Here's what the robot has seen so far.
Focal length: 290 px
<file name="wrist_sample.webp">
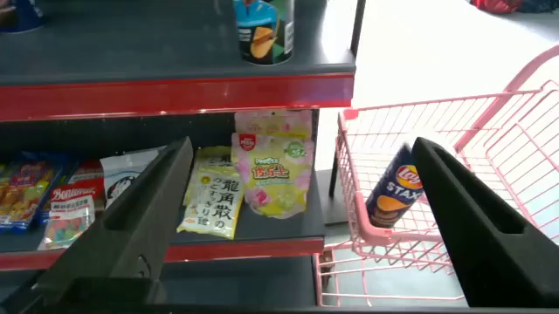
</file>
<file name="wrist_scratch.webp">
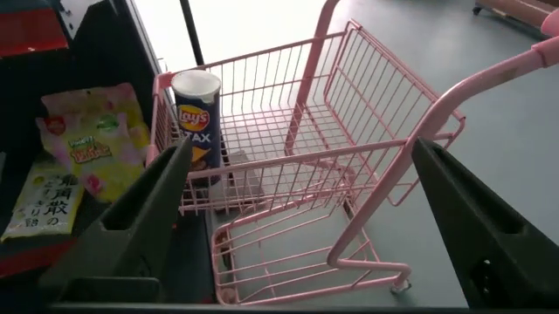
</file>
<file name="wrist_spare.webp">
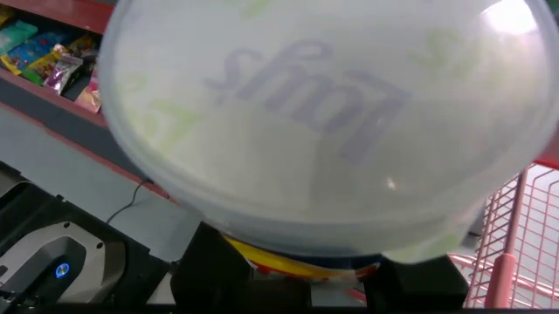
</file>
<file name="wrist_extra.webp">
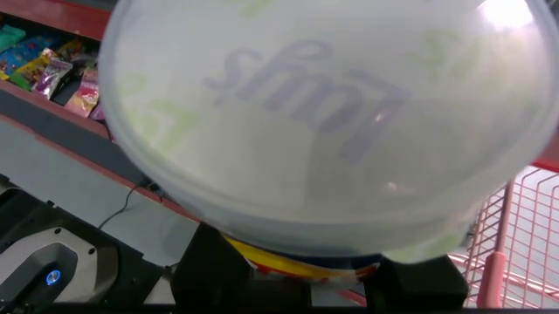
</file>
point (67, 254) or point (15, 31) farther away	point (15, 31)
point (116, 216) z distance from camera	48.6 inches
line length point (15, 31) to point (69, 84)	11.3 inches
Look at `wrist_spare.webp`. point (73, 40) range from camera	41.6 inches
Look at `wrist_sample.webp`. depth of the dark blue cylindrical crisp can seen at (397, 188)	17.5 inches
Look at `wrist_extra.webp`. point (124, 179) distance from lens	47.8 inches
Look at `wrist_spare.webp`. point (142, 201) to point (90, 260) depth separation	36.2 inches
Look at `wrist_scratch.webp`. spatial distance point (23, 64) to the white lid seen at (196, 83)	17.5 inches
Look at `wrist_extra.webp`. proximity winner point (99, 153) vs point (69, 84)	point (69, 84)
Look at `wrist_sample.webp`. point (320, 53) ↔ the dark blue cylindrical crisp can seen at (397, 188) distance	9.5 inches
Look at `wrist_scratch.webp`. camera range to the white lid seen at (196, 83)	15.8 inches
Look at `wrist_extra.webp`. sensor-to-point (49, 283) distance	13.0 inches
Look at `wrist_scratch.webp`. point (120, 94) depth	24.2 inches
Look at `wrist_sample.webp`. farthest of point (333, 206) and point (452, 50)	point (452, 50)
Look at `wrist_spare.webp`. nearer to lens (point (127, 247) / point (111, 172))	point (127, 247)
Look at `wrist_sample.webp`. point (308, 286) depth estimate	37.0 inches
